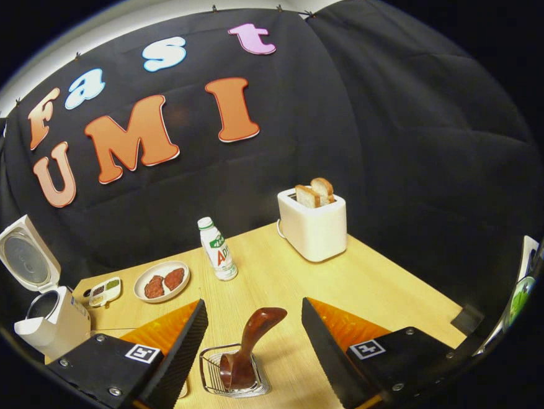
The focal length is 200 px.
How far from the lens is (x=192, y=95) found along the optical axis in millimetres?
613

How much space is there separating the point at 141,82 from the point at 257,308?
3.100ft

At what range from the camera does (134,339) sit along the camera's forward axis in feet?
0.211

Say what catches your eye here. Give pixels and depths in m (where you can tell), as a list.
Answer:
- white rice cooker [53, 319]
- brown wooden spoon [249, 341]
- wire chopstick holder [257, 391]
- wooden table [323, 285]: 0.396 m
- white bottle [218, 248]: 0.464 m
- white toaster [314, 226]: 0.438 m

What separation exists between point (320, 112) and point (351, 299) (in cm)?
78.6

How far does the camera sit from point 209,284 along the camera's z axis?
0.482 m

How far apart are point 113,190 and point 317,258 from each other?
2.576 feet

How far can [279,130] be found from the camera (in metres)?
0.763

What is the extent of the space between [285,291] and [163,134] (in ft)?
2.320

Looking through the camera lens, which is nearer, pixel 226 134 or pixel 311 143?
pixel 226 134

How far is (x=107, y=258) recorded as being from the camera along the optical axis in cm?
67.3

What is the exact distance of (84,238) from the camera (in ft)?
2.003

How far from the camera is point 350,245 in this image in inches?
20.19

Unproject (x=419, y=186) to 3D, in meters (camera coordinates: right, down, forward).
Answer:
(0.573, -0.086, 0.620)

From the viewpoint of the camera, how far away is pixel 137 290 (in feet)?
1.502

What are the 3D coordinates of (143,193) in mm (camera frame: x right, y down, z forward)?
(-495, -55, 662)

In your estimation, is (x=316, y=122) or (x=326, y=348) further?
(x=316, y=122)

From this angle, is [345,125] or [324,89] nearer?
[324,89]
